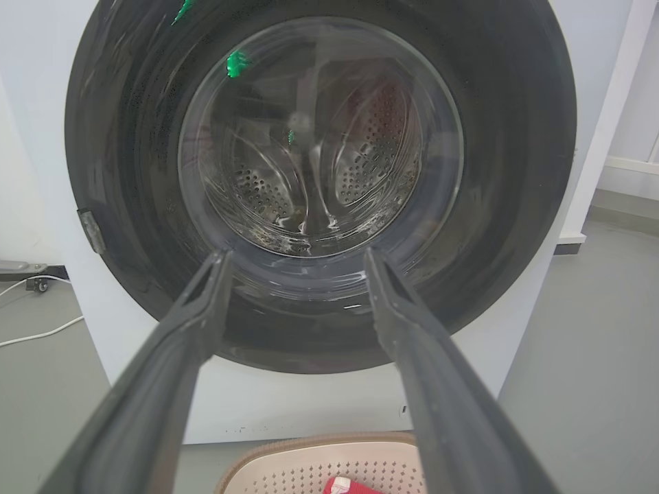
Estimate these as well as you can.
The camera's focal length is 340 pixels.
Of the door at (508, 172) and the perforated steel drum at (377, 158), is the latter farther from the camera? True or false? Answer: true
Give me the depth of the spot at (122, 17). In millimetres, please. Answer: around 249 millimetres
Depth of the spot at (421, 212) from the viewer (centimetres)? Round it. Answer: around 43 centimetres
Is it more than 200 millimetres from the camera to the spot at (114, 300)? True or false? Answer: true
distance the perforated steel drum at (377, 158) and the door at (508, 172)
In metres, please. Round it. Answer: around 0.14 metres
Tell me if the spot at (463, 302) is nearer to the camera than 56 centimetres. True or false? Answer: true
